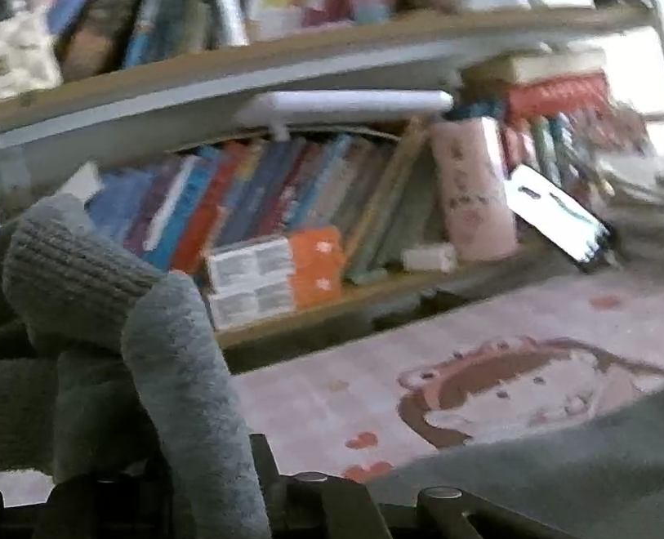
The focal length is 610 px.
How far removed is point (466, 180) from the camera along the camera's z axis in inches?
26.81

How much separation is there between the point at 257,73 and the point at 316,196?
16.4 centimetres

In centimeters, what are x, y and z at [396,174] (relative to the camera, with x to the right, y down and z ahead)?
(7.9, -11.3, 72.5)

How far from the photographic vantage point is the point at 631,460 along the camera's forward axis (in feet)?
0.938

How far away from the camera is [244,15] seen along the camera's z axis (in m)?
0.649

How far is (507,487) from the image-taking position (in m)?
0.278

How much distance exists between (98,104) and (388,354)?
1.382 ft

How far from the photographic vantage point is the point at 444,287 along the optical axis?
2.433 ft

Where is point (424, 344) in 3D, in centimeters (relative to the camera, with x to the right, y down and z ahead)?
(9.2, 7.2, 59.3)

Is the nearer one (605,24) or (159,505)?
(159,505)

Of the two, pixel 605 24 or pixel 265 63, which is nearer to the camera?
pixel 265 63

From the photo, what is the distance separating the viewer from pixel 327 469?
397mm

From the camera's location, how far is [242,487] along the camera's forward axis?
7.9 cm

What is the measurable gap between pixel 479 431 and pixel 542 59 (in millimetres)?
582

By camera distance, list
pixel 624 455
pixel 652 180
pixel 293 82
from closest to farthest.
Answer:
pixel 624 455
pixel 652 180
pixel 293 82

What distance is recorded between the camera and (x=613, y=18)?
746 millimetres

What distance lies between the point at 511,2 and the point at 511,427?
0.503 meters

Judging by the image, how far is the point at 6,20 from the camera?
511 millimetres

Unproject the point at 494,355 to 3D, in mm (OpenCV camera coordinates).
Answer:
(147, 74, 529)

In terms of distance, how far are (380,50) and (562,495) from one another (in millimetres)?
589

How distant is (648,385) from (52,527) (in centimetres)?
44.2

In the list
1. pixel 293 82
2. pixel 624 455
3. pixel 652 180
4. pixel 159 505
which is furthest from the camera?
pixel 293 82
